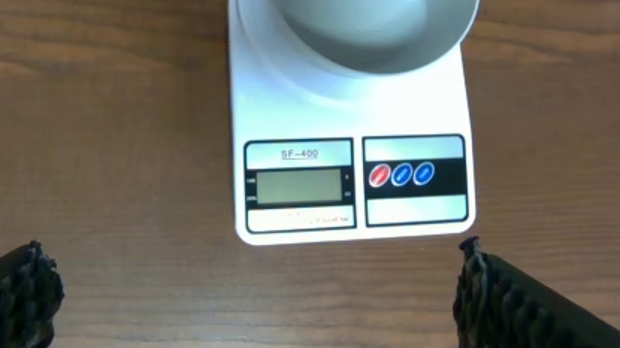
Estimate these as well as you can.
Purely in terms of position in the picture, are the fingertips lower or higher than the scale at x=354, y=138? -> Lower
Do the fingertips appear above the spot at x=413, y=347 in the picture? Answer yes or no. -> Yes
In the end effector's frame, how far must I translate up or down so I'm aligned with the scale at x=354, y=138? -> Down 7.4 centimetres
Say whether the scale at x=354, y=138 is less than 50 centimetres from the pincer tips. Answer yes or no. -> Yes
